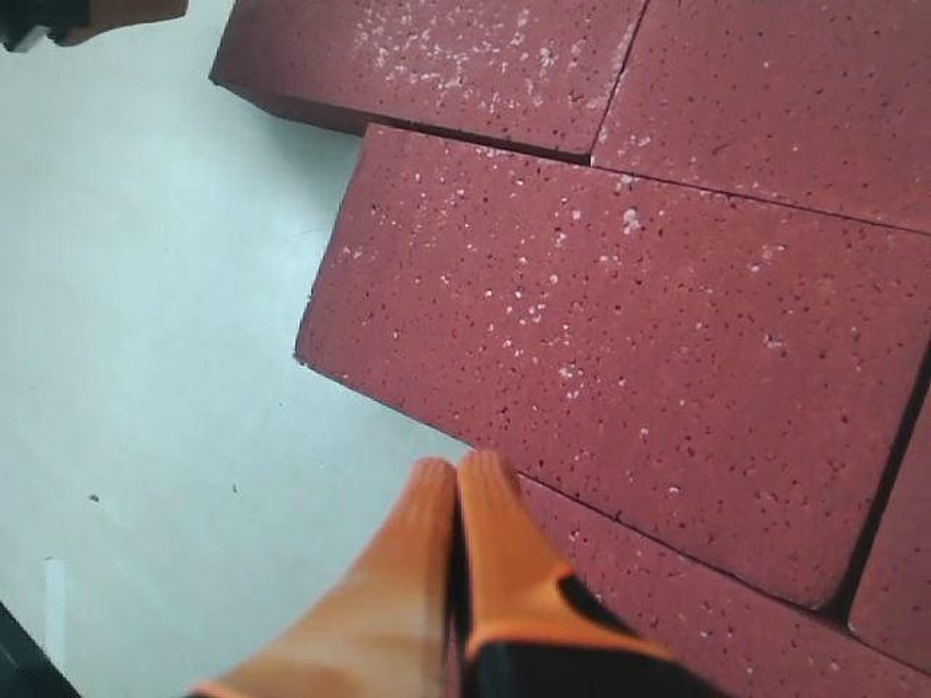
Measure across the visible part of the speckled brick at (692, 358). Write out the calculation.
Physical span ≈ 23.1 cm
Opposite edges: (335, 234), (895, 430)
Apparent span = √((895 − 335)² + (430 − 234)²) = 593 px
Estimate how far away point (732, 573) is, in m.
0.227
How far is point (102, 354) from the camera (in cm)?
48.3
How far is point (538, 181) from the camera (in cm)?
28.3
